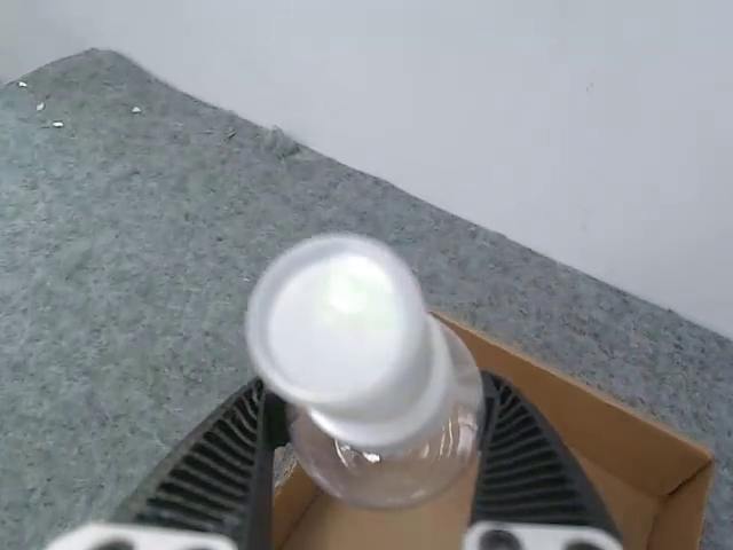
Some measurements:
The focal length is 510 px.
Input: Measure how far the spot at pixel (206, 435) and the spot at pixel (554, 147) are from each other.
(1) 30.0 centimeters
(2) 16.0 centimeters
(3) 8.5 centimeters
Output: 1
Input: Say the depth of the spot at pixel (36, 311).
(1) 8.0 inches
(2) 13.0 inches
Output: 2
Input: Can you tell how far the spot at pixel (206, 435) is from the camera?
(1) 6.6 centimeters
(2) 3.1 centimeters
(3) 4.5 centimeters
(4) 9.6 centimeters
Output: 4
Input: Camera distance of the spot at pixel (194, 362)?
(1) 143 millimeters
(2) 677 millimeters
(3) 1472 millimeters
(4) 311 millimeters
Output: 4
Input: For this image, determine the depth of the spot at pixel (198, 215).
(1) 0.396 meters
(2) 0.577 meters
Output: 1
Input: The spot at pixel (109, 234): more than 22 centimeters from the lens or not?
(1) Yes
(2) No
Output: 1
